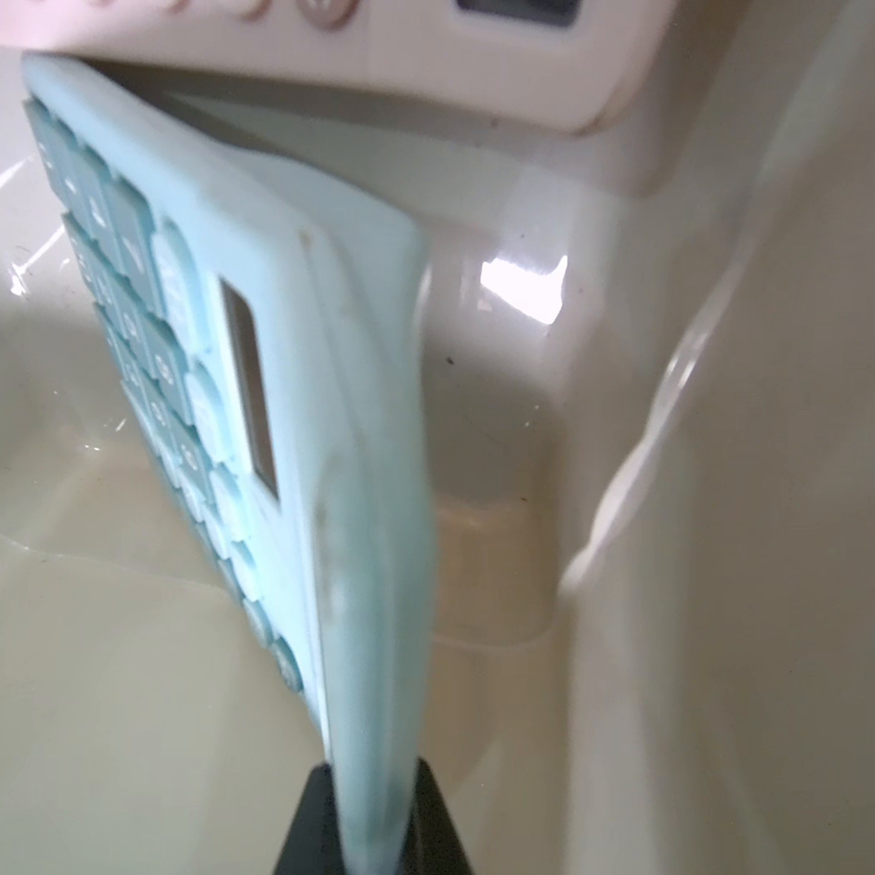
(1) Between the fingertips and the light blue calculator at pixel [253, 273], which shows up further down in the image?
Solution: The fingertips are further down in the image.
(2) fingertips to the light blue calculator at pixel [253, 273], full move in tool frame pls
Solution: 0.013 m to the left, 0.079 m up and 0.003 m forward to reach the light blue calculator at pixel [253, 273].
